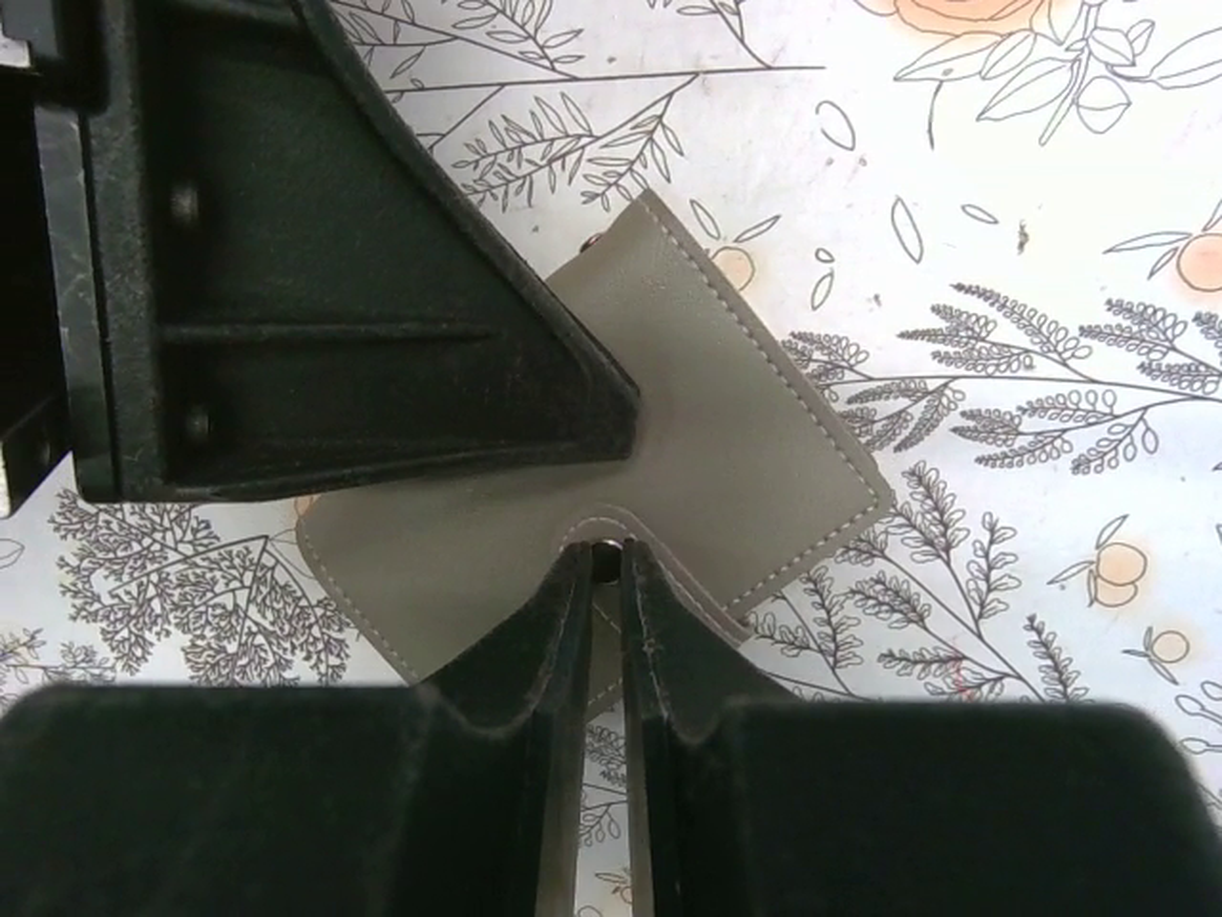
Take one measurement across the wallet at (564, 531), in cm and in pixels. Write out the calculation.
Real size ≈ 11.4 cm
Opposite edges: (405, 675), (776, 341)
Apparent size = √((776 - 405)² + (675 - 341)²) = 499 px
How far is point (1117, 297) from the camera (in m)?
0.143
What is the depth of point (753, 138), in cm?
14.9
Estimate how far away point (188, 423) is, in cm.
10.2
